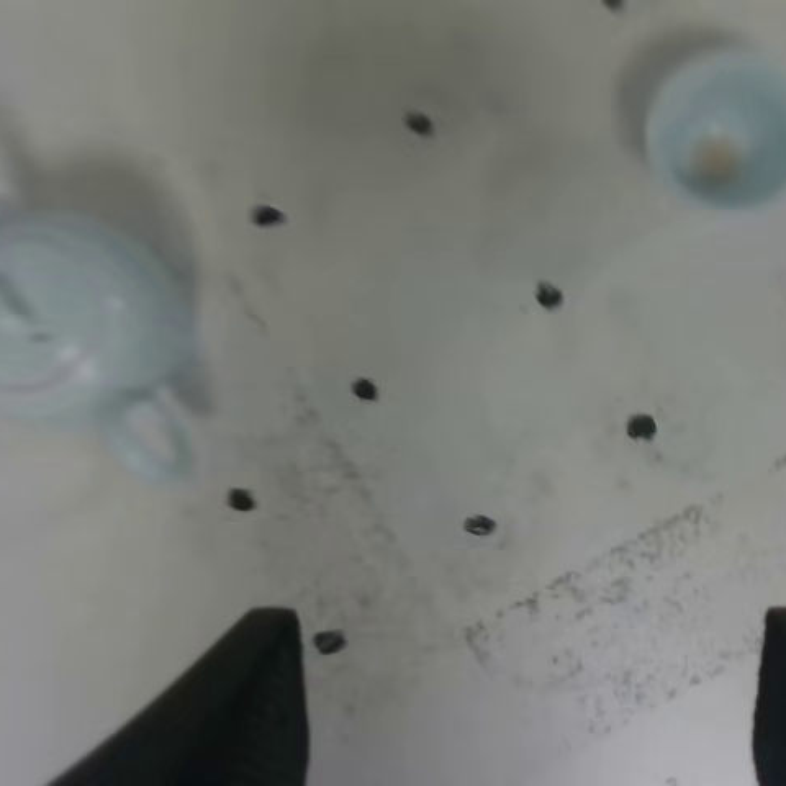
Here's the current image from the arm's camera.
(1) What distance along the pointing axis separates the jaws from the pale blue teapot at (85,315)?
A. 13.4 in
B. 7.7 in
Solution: B
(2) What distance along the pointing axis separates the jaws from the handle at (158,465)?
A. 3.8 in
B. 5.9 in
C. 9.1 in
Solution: C
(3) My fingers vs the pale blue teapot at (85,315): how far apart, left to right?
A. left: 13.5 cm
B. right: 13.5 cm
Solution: A
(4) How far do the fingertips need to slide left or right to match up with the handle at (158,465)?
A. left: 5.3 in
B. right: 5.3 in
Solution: A
